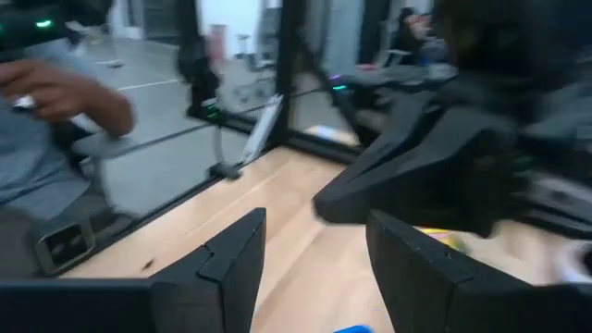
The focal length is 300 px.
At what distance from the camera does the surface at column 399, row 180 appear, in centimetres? ~13.1 centimetres
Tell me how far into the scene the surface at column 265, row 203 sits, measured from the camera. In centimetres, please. ~46.0 centimetres
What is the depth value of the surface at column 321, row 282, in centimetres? ~33.6 centimetres
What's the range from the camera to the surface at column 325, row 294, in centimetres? ~32.2 centimetres
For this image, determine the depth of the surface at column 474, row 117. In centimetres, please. ~12.9 centimetres
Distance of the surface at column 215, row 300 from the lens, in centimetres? ~5.6 centimetres
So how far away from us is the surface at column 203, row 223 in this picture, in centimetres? ~40.7 centimetres
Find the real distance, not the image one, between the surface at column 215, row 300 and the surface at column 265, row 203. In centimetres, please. ~40.6 centimetres
